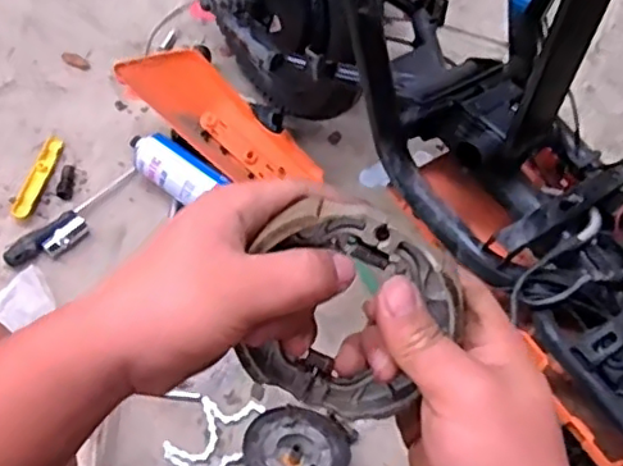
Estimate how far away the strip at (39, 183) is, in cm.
106.4
